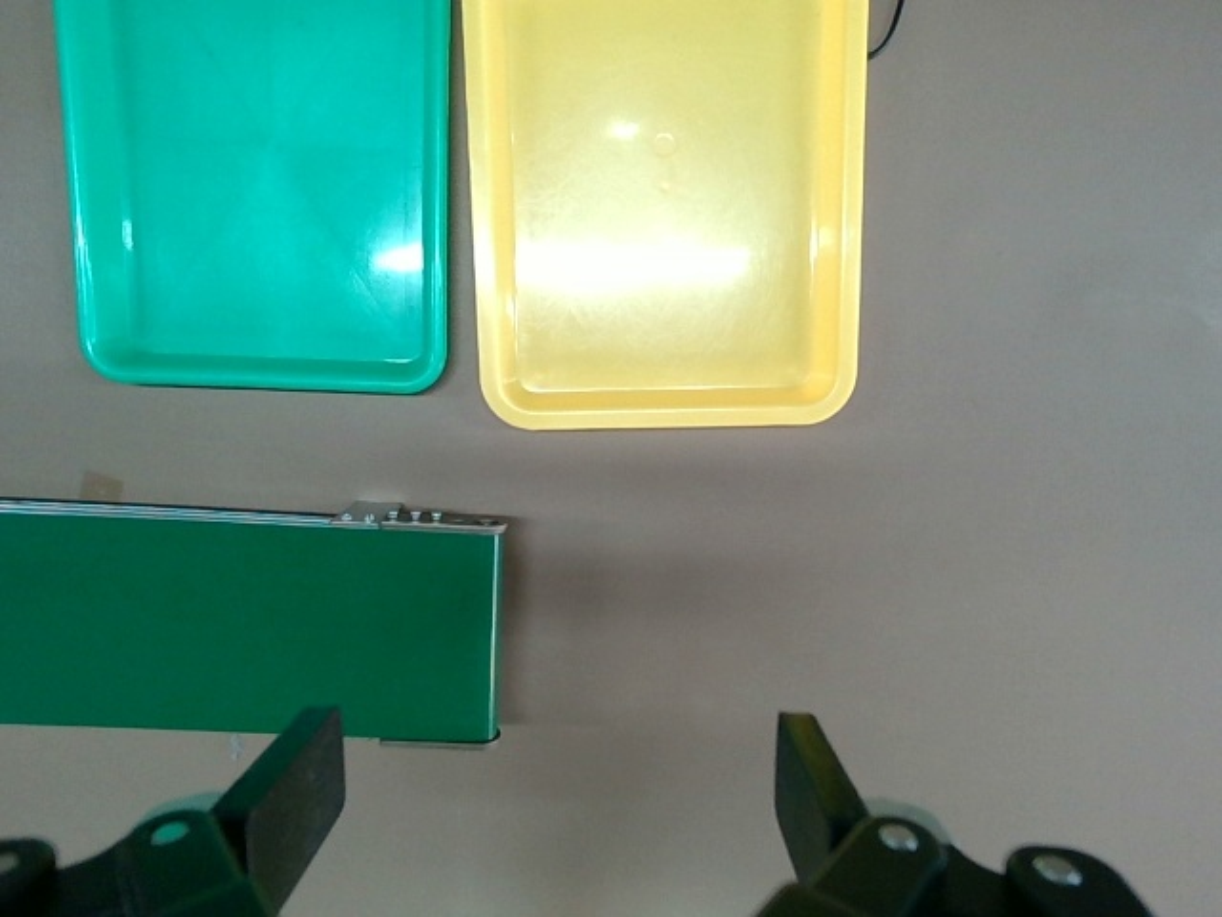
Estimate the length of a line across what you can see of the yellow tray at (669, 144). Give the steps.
Actual span ≈ 26.3 cm
Edges: (474, 214), (860, 214)
Span in pixels = 860 - 474 = 386 px
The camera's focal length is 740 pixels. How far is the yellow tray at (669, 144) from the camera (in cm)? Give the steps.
Distance from the camera = focal length × actual span / span in pixels = 740 × 26.3 / 386 = 50.4 cm
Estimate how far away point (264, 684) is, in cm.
50.1
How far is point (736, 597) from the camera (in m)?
0.572
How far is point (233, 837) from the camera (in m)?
0.112
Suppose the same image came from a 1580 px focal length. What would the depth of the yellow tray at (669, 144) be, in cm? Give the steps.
Distance from the camera = focal length × actual span / span in pixels = 1580 × 26.3 / 386 = 107.7 cm
